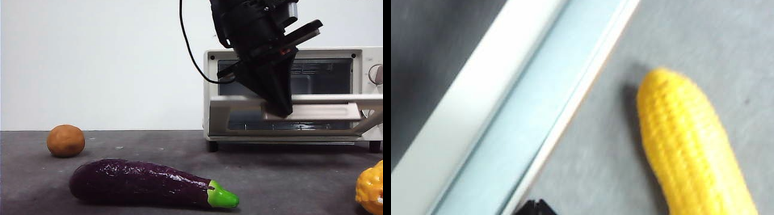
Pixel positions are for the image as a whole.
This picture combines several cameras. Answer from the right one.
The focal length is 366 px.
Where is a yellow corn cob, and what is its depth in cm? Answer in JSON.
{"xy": [698, 187], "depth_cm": 21.1}
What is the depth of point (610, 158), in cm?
23.3
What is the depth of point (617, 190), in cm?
23.3
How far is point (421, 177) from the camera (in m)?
0.118
